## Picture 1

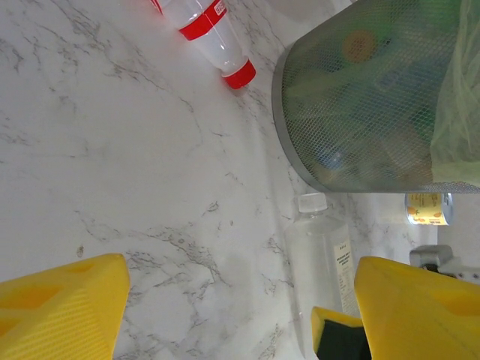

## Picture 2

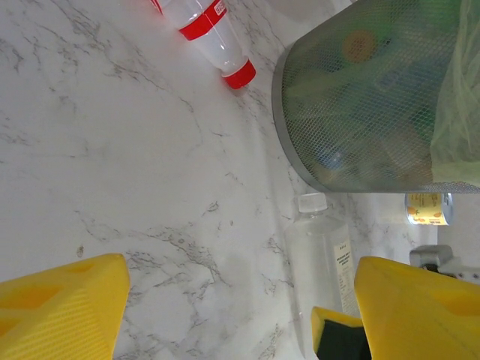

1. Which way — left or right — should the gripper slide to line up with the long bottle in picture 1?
right
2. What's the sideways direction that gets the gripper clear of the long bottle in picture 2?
left
